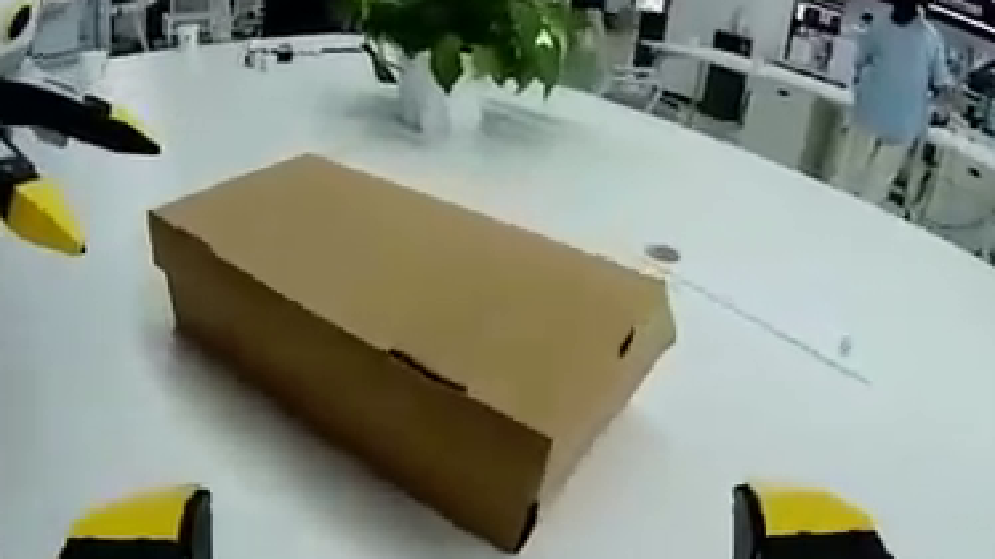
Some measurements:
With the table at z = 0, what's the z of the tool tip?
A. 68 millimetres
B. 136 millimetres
B
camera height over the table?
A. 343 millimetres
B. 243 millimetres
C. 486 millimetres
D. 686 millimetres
B
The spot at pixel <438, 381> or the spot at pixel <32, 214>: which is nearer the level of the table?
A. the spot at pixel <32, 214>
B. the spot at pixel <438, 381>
B
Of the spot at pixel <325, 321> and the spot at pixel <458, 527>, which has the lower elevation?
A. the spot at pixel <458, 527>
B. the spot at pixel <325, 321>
A
